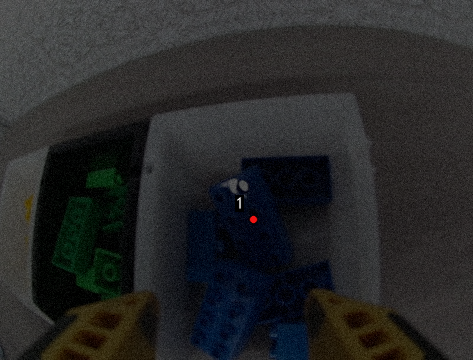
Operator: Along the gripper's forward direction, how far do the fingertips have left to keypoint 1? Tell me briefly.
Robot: 6.3 centimeters or so.
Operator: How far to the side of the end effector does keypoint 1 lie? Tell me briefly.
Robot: 0.9 centimeters to the right to line up with keypoint 1.
